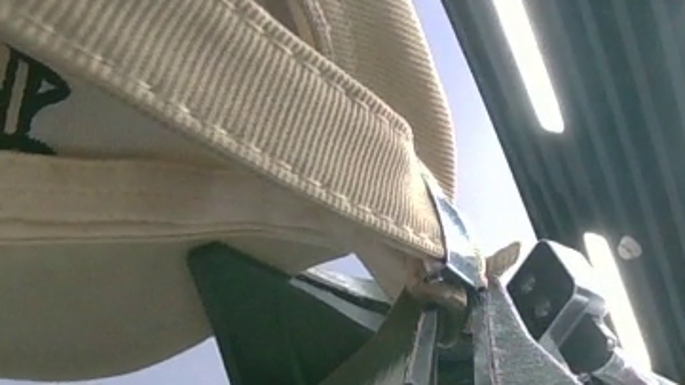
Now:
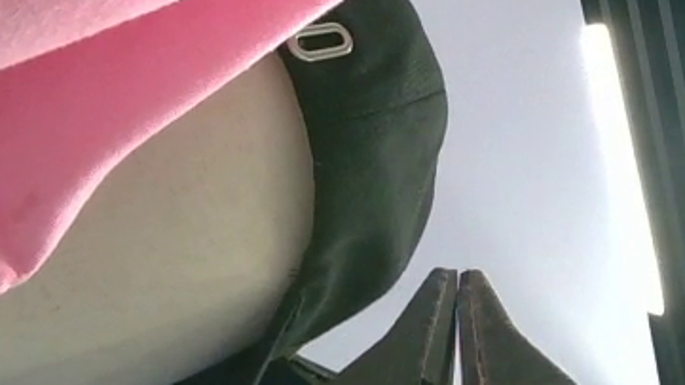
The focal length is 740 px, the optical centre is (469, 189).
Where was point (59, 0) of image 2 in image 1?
out of view
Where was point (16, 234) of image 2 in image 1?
out of view
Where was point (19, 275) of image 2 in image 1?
out of view
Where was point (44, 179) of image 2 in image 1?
out of view
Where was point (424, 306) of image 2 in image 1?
on the gripper
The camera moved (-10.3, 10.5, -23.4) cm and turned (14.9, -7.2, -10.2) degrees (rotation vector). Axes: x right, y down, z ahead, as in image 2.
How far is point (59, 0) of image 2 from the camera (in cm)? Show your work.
Match in image 1: out of view, so can't triangulate
Estimated depth ≈ 13.4 cm
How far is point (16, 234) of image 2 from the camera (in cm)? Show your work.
Match in image 1: out of view, so can't triangulate
Estimated depth ≈ 16.2 cm
